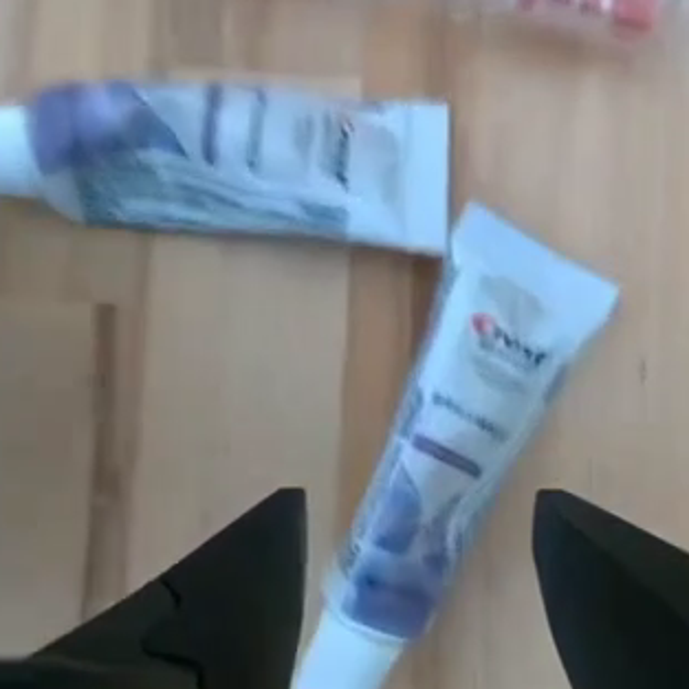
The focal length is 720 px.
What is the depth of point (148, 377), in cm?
15.1
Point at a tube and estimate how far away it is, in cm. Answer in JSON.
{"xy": [214, 157], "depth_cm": 13.7}
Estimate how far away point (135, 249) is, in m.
0.15
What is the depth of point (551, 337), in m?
0.14
